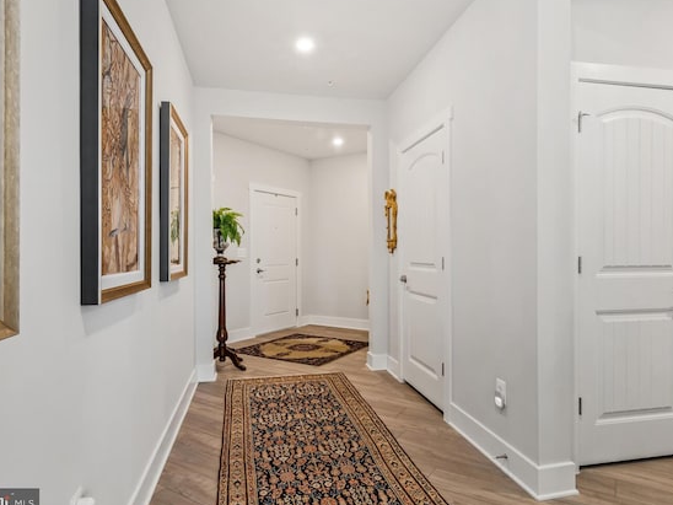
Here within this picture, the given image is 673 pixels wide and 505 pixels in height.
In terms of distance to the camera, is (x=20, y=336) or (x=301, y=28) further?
(x=301, y=28)

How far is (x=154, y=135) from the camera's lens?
2.28 metres

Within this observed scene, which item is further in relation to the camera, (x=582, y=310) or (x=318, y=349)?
(x=318, y=349)

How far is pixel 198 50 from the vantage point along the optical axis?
324 cm

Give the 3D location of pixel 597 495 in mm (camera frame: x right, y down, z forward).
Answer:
(1185, 1103, 1954)

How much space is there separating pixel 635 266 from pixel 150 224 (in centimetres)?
242

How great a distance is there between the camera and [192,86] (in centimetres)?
381

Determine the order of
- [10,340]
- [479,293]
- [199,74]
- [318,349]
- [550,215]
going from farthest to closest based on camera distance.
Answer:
[318,349]
[199,74]
[479,293]
[550,215]
[10,340]

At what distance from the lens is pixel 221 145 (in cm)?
551

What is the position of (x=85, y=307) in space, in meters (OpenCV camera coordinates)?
(-0.75, 0.16, 1.32)

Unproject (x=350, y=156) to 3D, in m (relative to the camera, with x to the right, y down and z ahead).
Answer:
(0.21, -1.43, 6.52)

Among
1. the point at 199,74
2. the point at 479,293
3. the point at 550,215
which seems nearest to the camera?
the point at 550,215

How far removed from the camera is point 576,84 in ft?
7.06

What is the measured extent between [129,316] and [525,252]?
70.5 inches

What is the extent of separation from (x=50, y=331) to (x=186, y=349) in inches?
90.2

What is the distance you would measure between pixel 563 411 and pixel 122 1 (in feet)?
8.39

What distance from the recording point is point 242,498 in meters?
1.98

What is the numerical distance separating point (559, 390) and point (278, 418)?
1744 mm

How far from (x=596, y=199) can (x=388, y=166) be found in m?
2.21

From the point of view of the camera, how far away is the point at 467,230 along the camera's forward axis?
106 inches

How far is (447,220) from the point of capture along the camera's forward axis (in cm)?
293

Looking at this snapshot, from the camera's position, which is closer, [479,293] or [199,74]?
[479,293]

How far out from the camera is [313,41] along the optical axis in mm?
3084
